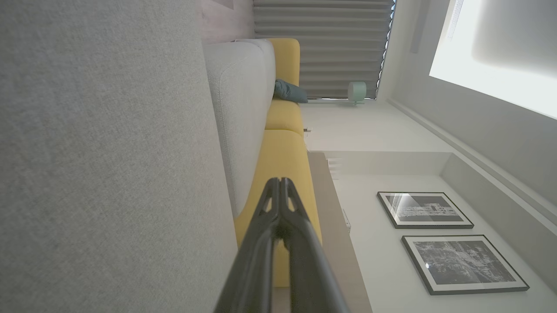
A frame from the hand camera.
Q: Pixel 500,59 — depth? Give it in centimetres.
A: Roughly 176.1 cm
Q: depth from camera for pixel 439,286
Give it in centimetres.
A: Roughly 113.7 cm
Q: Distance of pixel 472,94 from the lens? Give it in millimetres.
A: Roughly 2026 mm
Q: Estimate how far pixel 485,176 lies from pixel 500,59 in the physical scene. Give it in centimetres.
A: Roughly 107.7 cm
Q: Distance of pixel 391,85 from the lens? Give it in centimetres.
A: Roughly 346.4 cm
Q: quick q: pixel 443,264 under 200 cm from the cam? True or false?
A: True
